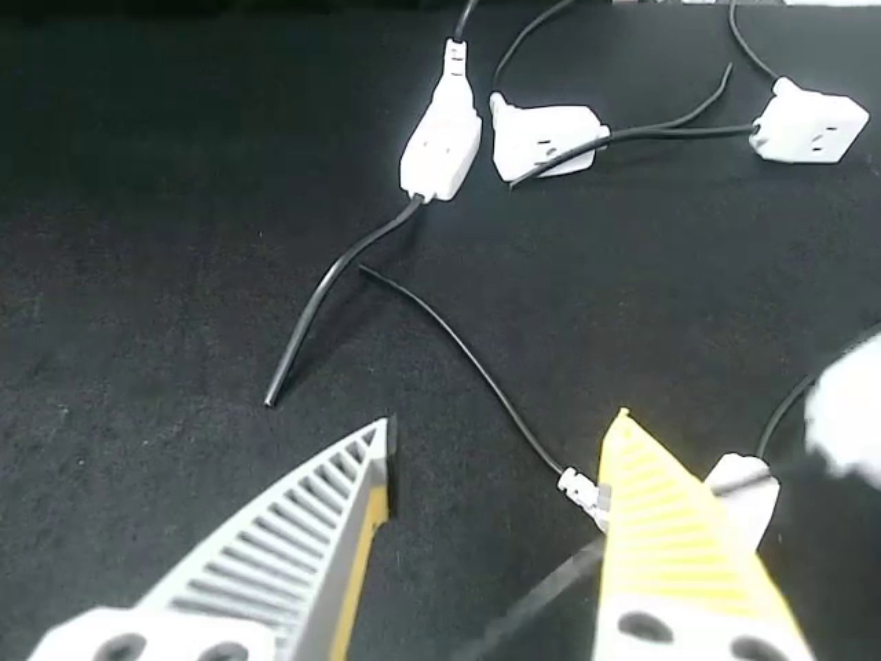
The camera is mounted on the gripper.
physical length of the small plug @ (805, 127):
4.8 centimeters.
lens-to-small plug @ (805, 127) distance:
30.8 centimeters.
